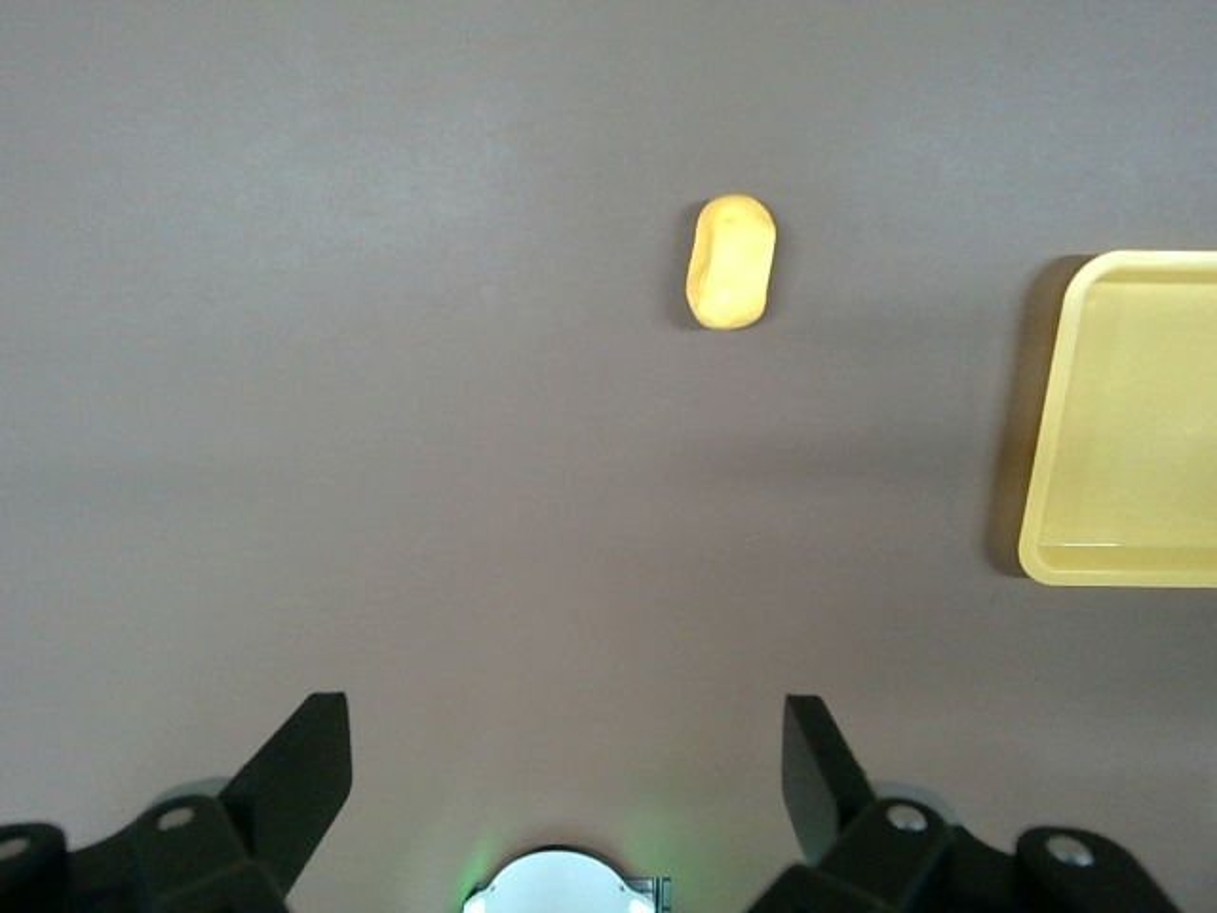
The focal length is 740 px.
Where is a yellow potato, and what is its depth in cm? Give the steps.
Position in the image: (736, 233)
Edge pixels: (720, 327), (741, 194)
Span in the image = √((741 - 720)² + (327 - 194)²) = 135 px
Physical span ≈ 9.0 cm
Distance = focal length · physical span / span in the image = 740 · 9.0 / 135 = 49.3 cm
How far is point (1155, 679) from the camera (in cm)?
62.1
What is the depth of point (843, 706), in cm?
63.5
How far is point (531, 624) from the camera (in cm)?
62.1
